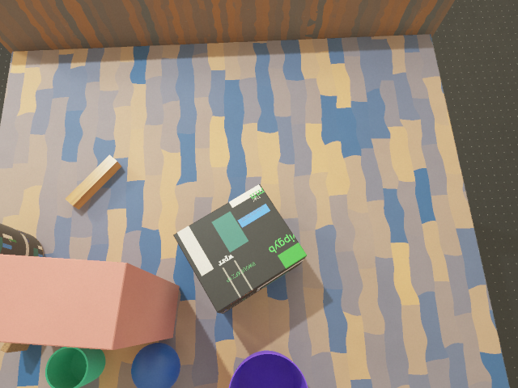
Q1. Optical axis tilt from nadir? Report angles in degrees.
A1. 18

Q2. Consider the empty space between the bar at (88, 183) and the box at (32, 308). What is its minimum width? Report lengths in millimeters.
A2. 99

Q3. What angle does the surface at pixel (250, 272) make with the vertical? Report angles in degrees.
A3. 90

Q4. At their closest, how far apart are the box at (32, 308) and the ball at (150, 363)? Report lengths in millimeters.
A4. 6

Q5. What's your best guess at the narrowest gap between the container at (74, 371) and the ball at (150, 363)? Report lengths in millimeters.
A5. 43

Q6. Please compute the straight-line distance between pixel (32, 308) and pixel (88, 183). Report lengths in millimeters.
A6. 286

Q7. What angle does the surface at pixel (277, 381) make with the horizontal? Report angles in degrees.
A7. 0

